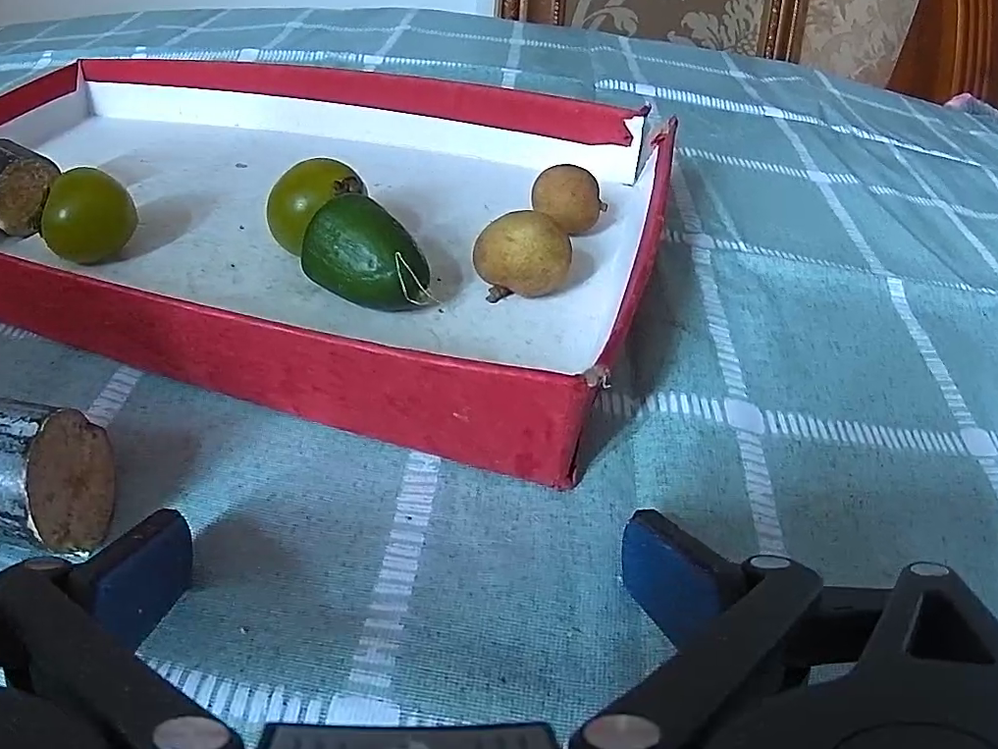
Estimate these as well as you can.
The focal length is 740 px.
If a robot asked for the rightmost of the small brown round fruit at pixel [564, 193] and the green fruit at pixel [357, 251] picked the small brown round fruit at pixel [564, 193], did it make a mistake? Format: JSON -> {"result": "no"}
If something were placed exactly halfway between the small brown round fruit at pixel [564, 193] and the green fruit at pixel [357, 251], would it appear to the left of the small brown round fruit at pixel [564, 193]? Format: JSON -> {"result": "yes"}
